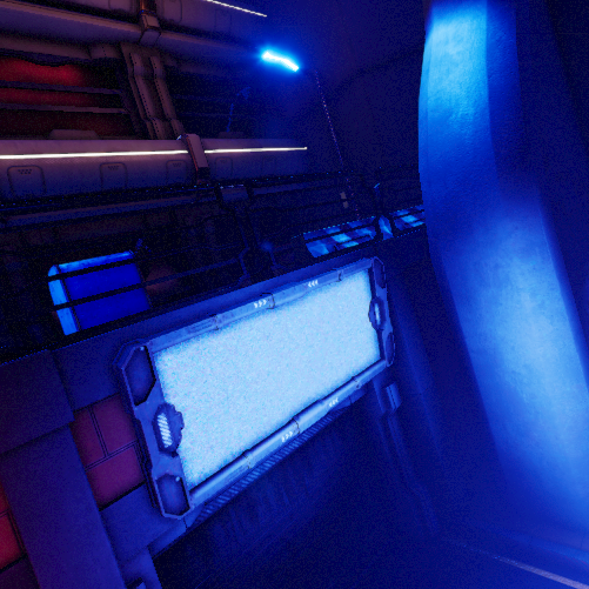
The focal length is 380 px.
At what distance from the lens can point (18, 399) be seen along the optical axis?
2.57 metres

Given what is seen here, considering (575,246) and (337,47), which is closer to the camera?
(575,246)

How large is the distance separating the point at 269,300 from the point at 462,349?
12.3 ft

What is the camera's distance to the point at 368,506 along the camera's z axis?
6.25m

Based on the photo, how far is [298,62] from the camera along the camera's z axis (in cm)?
1075

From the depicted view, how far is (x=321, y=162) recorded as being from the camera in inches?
517

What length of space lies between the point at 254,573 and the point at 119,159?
860cm

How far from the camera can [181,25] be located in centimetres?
1094

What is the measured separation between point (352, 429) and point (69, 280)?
4.76 meters

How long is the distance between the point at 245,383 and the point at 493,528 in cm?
493

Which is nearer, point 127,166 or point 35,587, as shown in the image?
point 35,587

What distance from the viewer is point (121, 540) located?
311cm

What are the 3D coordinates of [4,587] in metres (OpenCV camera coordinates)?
(-2.10, 2.11, 2.54)

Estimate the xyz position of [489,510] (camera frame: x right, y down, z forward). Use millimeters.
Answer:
(3118, 3498, 6332)

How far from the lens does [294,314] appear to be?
4.24m

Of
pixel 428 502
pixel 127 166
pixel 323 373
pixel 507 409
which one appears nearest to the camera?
pixel 323 373

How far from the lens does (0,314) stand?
7.29 meters

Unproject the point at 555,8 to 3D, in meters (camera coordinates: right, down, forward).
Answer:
(6.15, -6.79, 9.51)

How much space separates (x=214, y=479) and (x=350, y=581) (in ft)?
12.5

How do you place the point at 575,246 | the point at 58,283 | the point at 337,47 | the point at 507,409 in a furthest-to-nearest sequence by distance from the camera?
the point at 337,47, the point at 575,246, the point at 507,409, the point at 58,283

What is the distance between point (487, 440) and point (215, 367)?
16.5ft

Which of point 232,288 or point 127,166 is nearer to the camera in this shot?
point 232,288

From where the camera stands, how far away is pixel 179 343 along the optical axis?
3221 mm
